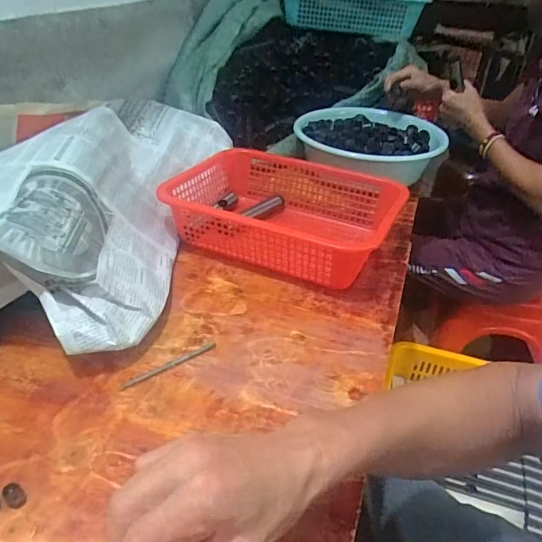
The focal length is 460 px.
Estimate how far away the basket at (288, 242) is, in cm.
72.9
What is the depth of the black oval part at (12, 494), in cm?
38.4
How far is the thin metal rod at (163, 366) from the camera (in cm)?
51.4
